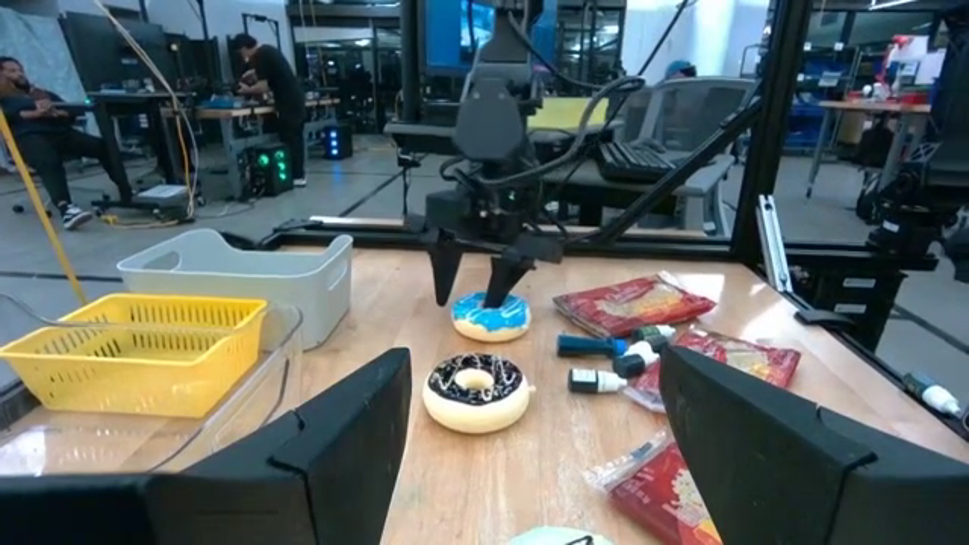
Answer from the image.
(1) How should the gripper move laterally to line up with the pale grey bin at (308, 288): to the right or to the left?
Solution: left
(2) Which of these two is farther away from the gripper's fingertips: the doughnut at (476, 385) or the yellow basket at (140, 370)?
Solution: yellow basket
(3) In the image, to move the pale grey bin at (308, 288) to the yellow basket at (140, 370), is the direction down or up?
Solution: down
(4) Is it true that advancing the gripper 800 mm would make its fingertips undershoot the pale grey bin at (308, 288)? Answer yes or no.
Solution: No
